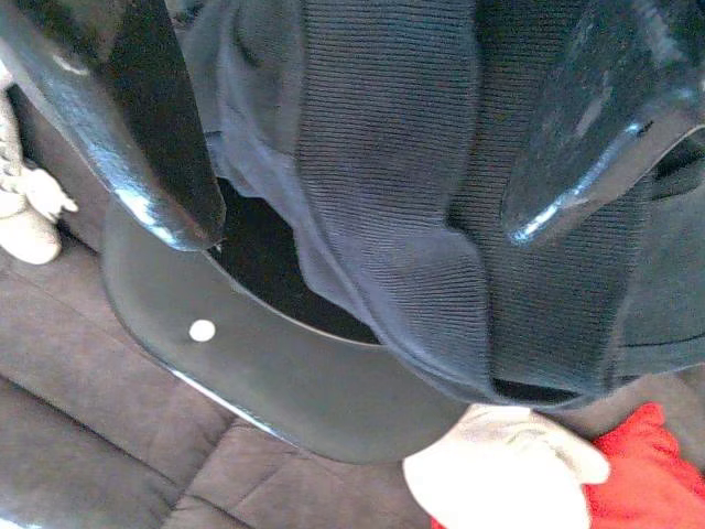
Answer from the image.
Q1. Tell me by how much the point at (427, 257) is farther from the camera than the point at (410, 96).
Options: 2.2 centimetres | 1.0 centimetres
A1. 2.2 centimetres

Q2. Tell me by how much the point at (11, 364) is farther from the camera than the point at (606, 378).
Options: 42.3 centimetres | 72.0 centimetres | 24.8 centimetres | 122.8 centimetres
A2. 72.0 centimetres

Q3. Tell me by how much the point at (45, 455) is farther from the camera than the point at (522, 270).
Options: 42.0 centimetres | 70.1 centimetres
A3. 70.1 centimetres

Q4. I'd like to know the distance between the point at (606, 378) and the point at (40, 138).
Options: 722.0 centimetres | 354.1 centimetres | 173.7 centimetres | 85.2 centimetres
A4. 85.2 centimetres

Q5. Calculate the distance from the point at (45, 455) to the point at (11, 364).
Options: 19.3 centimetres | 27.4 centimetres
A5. 19.3 centimetres

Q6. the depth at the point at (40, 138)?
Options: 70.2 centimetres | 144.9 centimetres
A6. 70.2 centimetres

